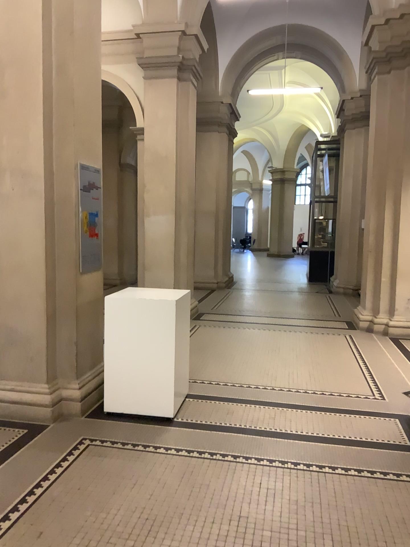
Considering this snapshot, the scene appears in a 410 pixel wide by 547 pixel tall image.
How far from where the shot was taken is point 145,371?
3.72 m

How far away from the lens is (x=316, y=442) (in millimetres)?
3365

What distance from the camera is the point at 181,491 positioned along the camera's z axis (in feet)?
8.87

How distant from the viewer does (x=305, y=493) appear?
8.89 ft

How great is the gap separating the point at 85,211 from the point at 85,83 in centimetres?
104

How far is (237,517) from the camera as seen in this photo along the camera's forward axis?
2477 mm

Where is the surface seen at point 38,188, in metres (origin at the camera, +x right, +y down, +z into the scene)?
(-1.32, -0.63, 3.62)

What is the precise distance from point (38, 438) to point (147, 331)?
1.10m

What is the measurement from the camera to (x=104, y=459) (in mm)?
3051

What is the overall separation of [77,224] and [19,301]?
786 millimetres

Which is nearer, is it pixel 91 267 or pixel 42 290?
pixel 42 290

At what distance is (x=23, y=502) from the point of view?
2564mm

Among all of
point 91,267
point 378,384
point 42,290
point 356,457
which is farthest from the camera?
point 378,384

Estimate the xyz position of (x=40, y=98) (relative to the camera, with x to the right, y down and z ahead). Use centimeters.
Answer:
(-127, -131, 354)

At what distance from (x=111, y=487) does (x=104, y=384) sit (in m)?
1.17

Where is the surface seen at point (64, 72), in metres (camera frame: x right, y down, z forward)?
(-1.11, -1.54, 3.60)

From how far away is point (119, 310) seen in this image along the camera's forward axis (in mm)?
3717

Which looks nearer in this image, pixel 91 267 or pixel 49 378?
pixel 49 378

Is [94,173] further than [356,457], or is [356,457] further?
[94,173]

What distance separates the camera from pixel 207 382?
4570 mm

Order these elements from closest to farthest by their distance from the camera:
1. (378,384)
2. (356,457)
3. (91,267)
(356,457)
(91,267)
(378,384)

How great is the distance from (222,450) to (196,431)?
358 mm

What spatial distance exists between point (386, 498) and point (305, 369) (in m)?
2.25
